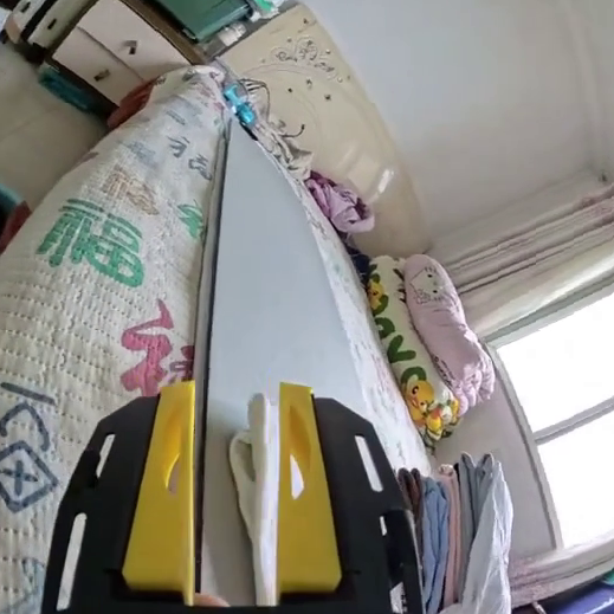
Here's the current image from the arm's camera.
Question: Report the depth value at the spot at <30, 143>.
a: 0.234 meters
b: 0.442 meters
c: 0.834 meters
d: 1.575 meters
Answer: c: 0.834 meters

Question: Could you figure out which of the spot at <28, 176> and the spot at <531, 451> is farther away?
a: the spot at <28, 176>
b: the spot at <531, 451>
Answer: b: the spot at <531, 451>

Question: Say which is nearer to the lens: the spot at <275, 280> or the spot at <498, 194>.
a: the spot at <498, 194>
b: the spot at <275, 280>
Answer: b: the spot at <275, 280>

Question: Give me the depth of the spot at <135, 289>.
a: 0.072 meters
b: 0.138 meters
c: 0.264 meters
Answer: c: 0.264 meters

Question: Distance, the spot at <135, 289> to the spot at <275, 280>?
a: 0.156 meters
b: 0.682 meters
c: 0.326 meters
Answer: c: 0.326 meters

